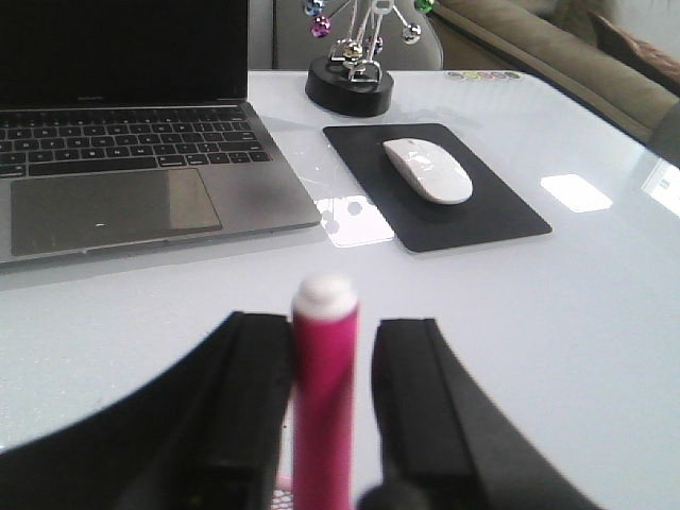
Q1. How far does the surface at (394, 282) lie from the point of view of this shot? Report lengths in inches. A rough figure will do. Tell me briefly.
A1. The depth of the surface at (394, 282) is 16 inches.

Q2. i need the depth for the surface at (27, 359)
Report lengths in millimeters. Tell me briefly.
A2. The surface at (27, 359) sits 293 millimeters from the camera.

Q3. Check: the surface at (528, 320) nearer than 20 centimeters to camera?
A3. no

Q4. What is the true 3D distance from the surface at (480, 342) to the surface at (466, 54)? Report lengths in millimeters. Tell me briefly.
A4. Between the surface at (480, 342) and the surface at (466, 54), the distance is 1235 millimeters.

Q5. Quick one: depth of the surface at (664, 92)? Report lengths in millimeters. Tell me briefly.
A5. The estimated depth of the surface at (664, 92) from the camera is 1123 millimeters.

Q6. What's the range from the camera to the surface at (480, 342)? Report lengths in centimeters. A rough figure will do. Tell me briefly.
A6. The distance between the lens and the surface at (480, 342) is 37 centimeters.

